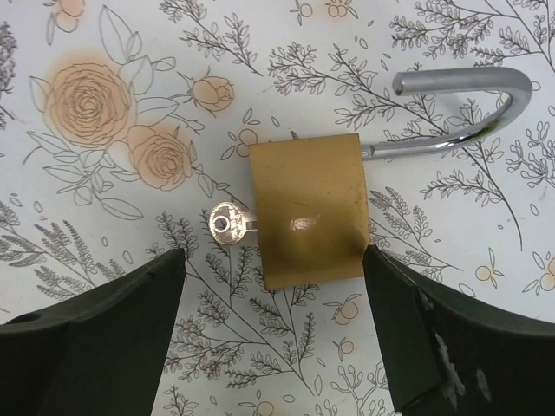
forward distance from the jaw tips along the tool axis to the small key at (230, 221) = 0.7 inches
side shift to align with the small key at (230, 221) = Left by 0.8 inches
